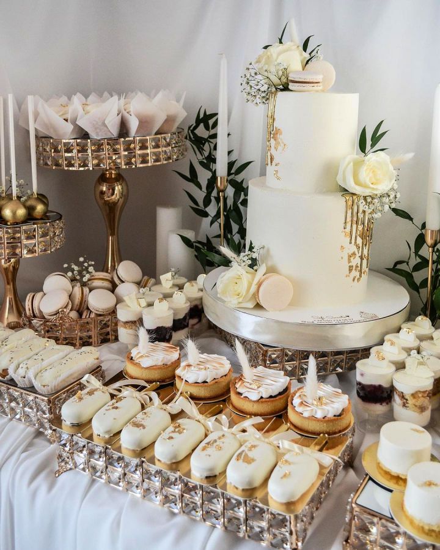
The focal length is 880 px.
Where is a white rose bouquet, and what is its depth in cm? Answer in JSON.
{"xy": [372, 173], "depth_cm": 145.9}
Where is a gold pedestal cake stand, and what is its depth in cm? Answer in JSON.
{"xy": [110, 169], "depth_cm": 180.0}
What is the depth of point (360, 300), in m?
1.570
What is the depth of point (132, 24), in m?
1.951
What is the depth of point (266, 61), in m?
1.518
